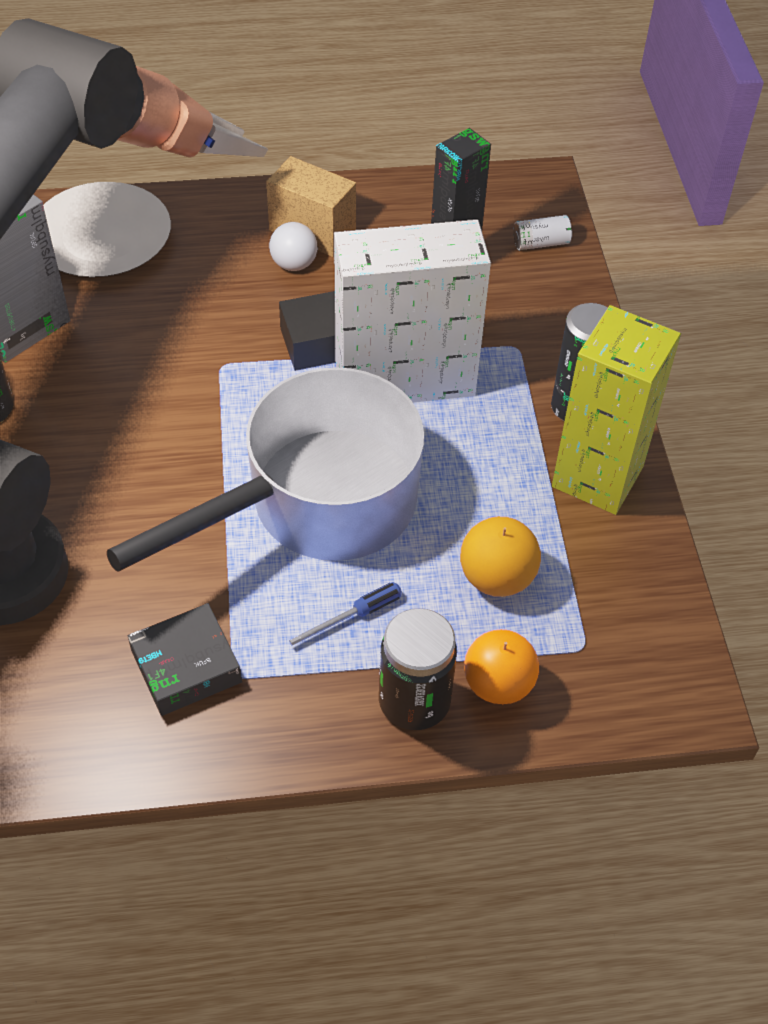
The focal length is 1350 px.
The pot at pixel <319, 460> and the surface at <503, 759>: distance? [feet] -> ~1.2 feet
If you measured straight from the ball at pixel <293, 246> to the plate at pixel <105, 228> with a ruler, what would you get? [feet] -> ~0.8 feet
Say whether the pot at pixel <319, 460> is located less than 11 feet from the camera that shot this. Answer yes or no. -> Yes
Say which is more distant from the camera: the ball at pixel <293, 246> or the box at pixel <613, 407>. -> The ball
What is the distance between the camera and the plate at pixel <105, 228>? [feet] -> ~5.2 feet
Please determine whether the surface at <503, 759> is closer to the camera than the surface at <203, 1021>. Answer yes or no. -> Yes
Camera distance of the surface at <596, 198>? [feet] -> ~8.6 feet
